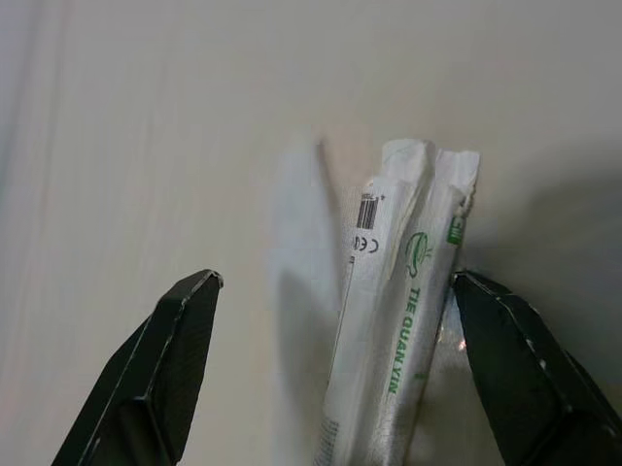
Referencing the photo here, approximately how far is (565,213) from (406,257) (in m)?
0.039

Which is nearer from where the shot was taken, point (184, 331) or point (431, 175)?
point (184, 331)

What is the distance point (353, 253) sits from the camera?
0.374ft

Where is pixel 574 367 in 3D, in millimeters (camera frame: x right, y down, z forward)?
(45, 24, 68)

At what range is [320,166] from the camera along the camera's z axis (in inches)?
5.54

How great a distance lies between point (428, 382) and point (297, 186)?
78mm

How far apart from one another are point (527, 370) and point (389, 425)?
48mm

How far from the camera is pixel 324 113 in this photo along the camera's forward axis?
144 mm

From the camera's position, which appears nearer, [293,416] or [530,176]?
[530,176]

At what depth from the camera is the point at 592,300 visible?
0.089m

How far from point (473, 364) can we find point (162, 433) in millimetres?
65

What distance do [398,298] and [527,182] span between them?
0.144ft

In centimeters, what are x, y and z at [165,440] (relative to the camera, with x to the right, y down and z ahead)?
(-2.7, 3.8, 7.1)

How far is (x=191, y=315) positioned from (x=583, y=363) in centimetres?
8.9

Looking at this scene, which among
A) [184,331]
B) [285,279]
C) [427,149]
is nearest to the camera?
[184,331]

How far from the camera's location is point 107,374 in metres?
0.069

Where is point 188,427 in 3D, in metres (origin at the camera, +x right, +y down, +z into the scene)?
(-0.026, 0.040, 0.081)

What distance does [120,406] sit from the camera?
6.3 centimetres

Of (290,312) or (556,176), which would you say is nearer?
(556,176)

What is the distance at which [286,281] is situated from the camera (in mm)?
144

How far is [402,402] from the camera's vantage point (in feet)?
0.348

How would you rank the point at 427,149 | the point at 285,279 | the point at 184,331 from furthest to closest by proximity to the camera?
the point at 285,279 > the point at 427,149 > the point at 184,331

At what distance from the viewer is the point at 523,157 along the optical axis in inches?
3.93
